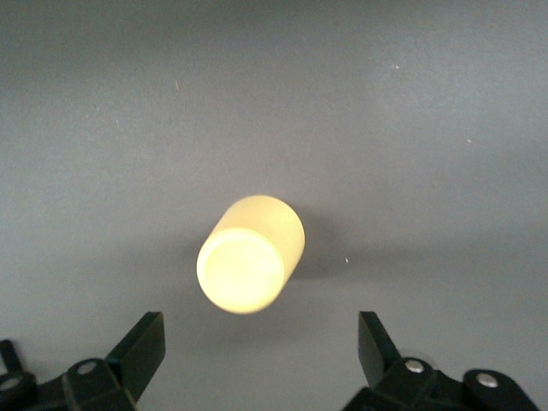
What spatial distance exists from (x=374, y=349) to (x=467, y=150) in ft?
0.670

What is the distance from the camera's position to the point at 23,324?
326 millimetres

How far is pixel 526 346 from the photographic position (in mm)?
283

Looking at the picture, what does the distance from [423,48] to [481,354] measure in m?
0.262

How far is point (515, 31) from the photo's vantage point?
9.52 inches

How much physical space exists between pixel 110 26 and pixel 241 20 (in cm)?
10.9

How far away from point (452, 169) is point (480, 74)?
0.074m

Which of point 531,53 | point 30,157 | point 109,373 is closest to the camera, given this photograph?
point 109,373

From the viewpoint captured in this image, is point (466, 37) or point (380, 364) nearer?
point (380, 364)

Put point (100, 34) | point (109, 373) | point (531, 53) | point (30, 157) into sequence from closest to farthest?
point (109, 373)
point (531, 53)
point (100, 34)
point (30, 157)

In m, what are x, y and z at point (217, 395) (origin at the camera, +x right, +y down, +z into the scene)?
(-0.057, 0.183, 0.319)

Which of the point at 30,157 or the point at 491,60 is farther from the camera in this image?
the point at 30,157

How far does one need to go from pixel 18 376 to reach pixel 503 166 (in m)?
0.314

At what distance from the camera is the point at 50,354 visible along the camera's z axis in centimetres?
32.9

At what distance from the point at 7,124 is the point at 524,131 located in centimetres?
43.3

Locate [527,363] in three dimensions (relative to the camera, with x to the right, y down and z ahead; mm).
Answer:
(218, 136, 285)

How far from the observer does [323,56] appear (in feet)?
0.844

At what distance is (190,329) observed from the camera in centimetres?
31.0

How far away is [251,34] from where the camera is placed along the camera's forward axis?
259mm

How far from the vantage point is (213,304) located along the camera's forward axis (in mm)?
304

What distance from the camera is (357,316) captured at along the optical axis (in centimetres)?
29.2

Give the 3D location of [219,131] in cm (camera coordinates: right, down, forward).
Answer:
(-4.7, -6.3, 27.5)

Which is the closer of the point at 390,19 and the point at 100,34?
the point at 390,19
